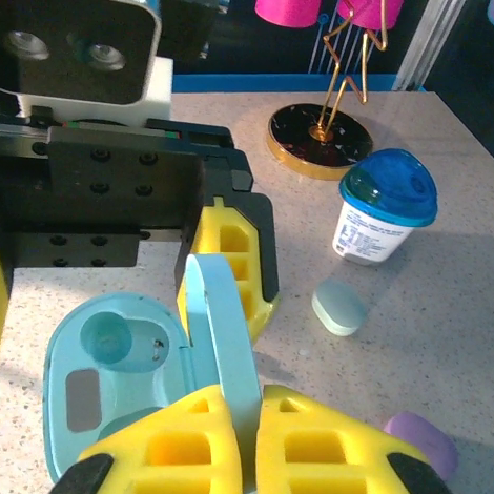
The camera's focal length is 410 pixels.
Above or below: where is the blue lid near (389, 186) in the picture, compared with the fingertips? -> Above.
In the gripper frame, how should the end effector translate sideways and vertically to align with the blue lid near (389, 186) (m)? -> Right 0.144 metres, down 0.047 metres.
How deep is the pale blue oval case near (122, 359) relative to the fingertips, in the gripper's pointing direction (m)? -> 0.017 metres.
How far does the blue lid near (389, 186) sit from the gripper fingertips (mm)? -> 366 millimetres.
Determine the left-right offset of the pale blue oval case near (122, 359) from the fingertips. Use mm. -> Left 33 millimetres.
